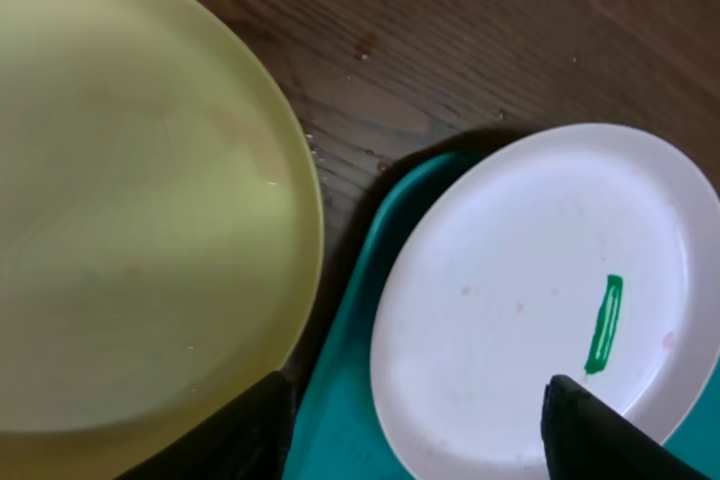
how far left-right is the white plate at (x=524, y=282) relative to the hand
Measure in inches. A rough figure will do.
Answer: 2 in right, more or less.
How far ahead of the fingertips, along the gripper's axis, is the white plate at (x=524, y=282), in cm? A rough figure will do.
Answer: Estimated 12 cm.
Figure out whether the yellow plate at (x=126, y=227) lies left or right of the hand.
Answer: The answer is left.
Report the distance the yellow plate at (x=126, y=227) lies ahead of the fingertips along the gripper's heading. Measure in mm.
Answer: Around 79 mm to go.
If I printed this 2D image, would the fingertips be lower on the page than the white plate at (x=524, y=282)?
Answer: Yes.
